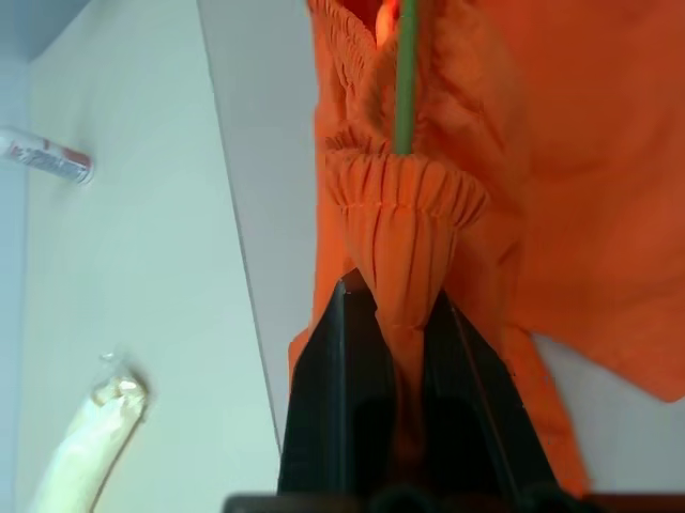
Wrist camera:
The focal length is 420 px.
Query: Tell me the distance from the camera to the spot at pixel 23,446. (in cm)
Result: 47.1 centimeters
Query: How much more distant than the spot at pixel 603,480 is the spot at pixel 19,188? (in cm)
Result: 39.4 centimeters
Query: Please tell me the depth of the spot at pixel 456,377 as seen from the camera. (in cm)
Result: 6.2 centimeters
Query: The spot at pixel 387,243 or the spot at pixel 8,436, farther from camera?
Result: The spot at pixel 8,436
